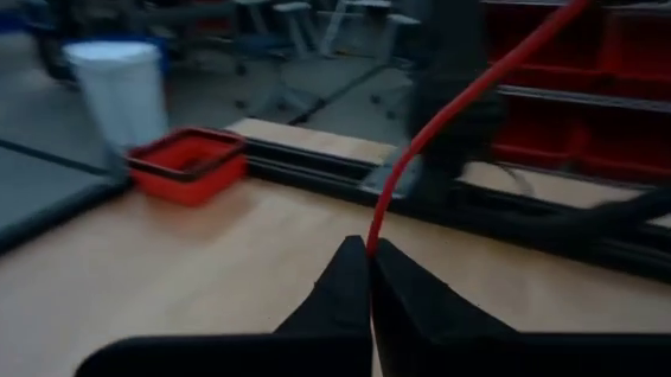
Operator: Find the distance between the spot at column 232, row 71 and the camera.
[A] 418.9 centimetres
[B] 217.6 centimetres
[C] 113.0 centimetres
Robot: A
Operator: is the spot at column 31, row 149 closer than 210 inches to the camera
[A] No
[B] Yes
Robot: B
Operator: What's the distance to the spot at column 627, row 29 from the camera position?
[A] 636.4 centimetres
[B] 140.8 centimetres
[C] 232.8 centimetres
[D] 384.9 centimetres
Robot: B
